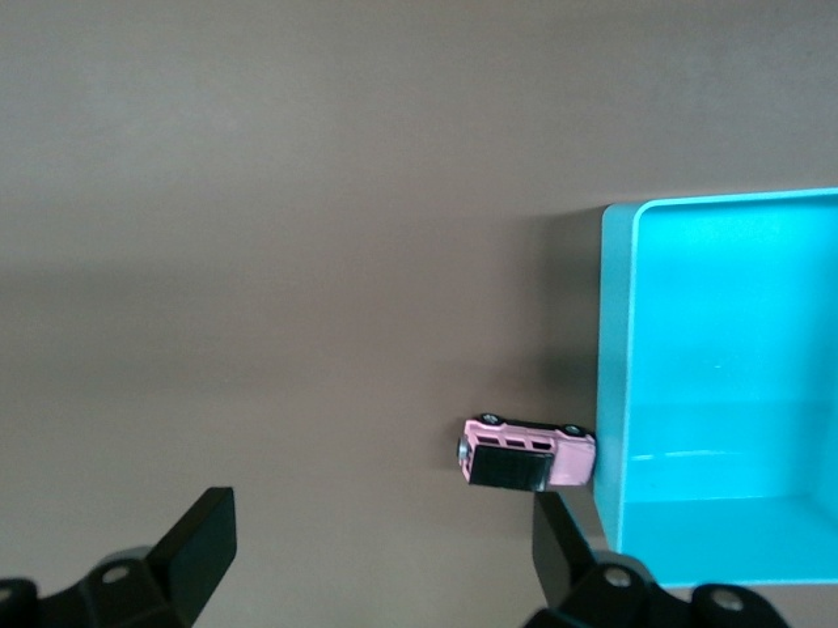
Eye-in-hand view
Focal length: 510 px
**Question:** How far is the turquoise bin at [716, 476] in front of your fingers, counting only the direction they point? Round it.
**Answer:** ~27 cm

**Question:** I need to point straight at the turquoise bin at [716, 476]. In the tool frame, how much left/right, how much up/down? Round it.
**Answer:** 27 cm right; 11 cm down

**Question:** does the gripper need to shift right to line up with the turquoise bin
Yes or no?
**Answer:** Yes

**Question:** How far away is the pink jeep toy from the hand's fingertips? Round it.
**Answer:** ~26 cm

